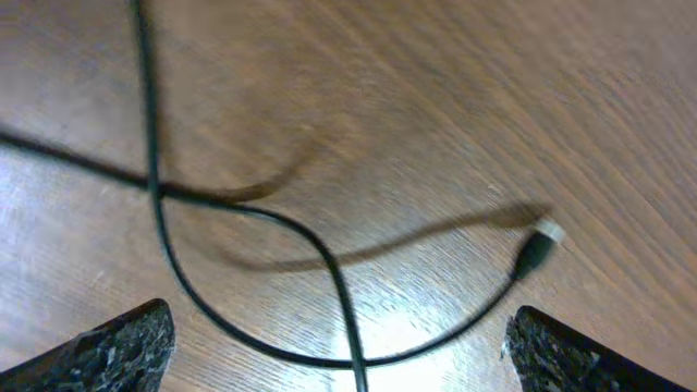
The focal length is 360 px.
The fingertips would come level with the small plug at 548,234 after a forward move of 5.3 cm.
The arm's lateral step to align the jaws with the small plug at 548,234 is 8.3 cm right.
